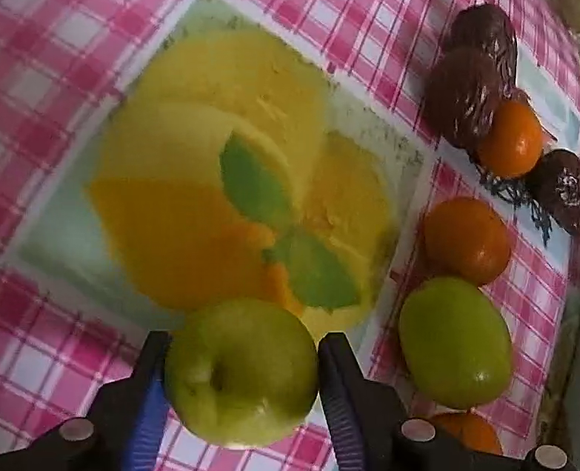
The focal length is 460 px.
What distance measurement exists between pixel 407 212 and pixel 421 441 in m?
0.116

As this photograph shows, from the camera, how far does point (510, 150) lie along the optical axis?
0.186 metres

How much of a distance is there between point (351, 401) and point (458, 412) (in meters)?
0.089

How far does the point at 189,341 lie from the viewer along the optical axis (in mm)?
103

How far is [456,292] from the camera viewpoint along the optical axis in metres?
0.149

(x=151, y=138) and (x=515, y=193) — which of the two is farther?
(x=515, y=193)

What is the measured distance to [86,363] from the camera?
0.376 ft

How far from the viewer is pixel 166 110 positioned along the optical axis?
13.7cm

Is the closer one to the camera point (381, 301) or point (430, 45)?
point (381, 301)

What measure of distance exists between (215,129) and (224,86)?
0.056 feet

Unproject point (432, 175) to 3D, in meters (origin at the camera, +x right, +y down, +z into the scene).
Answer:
(0.062, -0.026, 0.190)

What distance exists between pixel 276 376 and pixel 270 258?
0.171 feet

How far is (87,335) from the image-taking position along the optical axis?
11.6 cm

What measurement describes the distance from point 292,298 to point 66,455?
9.4 centimetres

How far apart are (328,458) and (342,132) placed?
0.389ft

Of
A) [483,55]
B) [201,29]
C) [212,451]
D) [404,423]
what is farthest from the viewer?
[483,55]

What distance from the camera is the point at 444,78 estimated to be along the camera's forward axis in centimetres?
17.8

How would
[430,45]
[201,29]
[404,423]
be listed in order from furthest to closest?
[430,45] > [201,29] > [404,423]

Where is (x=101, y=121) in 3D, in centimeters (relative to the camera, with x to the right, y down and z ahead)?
(-5.7, -3.5, 12.6)

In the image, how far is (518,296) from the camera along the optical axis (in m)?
0.209

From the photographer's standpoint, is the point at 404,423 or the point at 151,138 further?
the point at 151,138

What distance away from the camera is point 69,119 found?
0.121m

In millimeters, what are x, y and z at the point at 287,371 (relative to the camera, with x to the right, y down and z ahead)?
(0, 31, 102)
